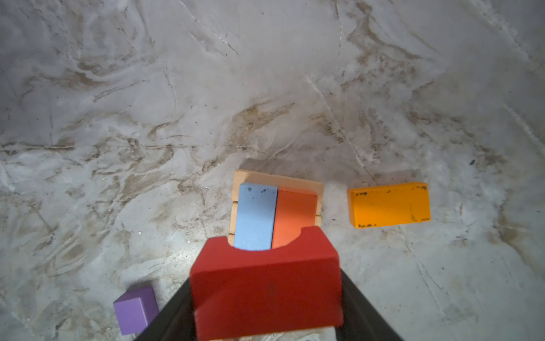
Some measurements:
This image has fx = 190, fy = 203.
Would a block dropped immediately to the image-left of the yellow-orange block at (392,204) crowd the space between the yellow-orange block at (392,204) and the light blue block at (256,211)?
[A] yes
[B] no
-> [A]
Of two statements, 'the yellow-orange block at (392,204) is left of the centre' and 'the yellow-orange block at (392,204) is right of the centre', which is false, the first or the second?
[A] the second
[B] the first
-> [B]
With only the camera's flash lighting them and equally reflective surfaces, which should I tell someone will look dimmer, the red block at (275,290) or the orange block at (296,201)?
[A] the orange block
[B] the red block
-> [A]
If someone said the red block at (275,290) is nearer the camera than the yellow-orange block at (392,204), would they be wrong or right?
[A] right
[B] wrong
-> [A]
